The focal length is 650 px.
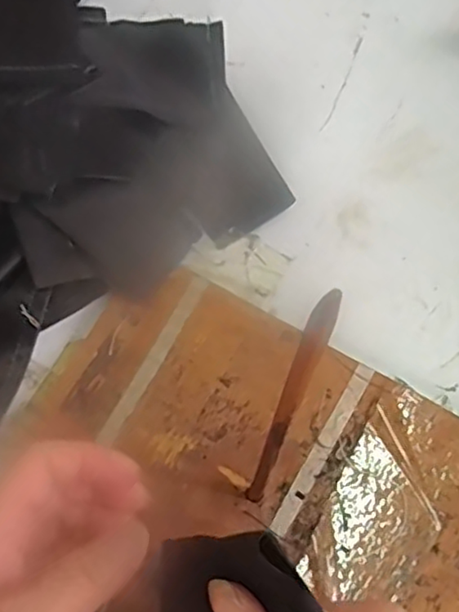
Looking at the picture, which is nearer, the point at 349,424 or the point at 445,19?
the point at 349,424

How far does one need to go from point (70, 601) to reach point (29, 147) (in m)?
0.225

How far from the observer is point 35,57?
34.7 cm

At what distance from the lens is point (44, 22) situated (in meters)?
0.360

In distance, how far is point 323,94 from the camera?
426 millimetres

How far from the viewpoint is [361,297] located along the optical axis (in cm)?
37.3

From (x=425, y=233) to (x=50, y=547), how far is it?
27.7cm

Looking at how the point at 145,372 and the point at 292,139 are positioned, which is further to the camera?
the point at 292,139

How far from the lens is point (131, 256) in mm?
357

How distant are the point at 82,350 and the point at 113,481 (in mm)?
122

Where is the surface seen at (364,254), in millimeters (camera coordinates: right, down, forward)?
(77, -28, 384)

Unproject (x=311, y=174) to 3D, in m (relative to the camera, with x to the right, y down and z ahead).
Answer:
(0.048, -0.076, 0.402)

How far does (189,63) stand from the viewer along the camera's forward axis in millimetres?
377

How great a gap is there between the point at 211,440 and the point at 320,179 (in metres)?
0.172

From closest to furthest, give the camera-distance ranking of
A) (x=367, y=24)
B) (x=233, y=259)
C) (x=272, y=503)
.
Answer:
(x=272, y=503) → (x=233, y=259) → (x=367, y=24)

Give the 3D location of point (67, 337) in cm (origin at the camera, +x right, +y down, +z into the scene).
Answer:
(-9.0, 1.8, 35.8)

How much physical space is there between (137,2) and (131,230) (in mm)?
183

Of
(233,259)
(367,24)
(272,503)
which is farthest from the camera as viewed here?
(367,24)

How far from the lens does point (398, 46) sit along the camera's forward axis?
1.450ft

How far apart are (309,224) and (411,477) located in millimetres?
155

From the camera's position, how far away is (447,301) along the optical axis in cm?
37.4

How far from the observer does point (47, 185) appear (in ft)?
1.095

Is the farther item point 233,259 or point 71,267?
point 233,259
